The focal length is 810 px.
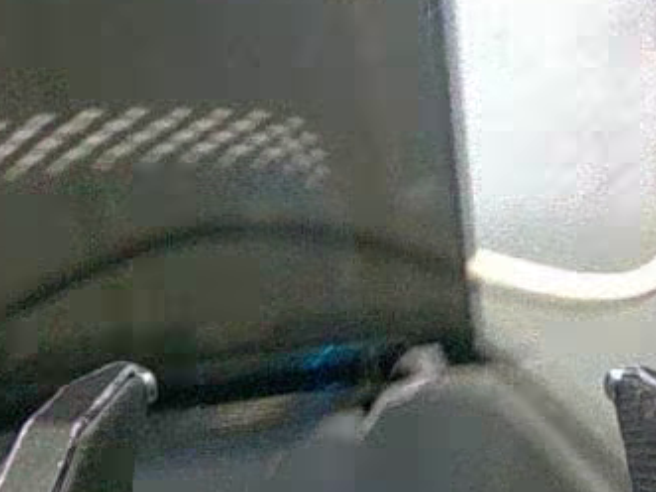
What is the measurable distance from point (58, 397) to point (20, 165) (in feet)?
0.972

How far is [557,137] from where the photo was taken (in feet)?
2.347

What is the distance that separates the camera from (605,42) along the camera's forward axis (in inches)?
27.88

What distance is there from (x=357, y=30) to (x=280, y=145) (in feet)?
0.224

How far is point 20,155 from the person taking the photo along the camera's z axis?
0.367m

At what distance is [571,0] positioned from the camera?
2.277 ft

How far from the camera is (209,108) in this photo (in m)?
0.384

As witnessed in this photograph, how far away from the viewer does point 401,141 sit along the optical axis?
41.8cm

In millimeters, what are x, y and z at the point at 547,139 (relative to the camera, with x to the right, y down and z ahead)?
(194, -93, 713)

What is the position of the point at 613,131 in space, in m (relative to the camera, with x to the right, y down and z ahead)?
(0.255, -0.101, 0.723)

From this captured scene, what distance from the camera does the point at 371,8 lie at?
40.3cm

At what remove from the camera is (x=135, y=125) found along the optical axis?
37.6 cm

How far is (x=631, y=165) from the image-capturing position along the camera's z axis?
0.726 m

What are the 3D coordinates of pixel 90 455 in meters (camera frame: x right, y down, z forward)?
(-0.025, 0.022, 0.084)
